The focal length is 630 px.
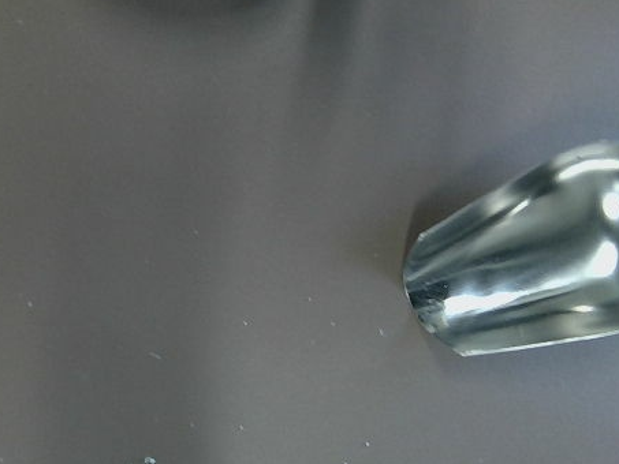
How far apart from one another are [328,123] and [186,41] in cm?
8.8

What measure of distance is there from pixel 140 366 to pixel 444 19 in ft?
0.832

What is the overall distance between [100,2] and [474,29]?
0.204m

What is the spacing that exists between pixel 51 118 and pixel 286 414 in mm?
205

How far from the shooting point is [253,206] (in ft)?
1.135

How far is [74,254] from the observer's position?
13.41 inches

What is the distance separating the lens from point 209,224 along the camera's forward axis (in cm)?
34.5

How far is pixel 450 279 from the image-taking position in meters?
0.333

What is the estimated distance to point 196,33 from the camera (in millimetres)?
345

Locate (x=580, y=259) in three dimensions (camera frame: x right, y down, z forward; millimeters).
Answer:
(141, 15, 328)

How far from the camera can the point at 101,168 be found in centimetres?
34.2

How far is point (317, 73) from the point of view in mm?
348

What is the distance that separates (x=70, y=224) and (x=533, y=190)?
0.800 feet

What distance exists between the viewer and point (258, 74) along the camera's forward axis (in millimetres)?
347

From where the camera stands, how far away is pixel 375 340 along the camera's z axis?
349 millimetres

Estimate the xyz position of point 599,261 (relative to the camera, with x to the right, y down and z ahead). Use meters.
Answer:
(0.151, 0.015, 0.328)

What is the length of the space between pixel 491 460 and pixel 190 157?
0.781ft

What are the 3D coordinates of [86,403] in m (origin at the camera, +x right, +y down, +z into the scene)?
(-0.121, 0.093, 0.341)
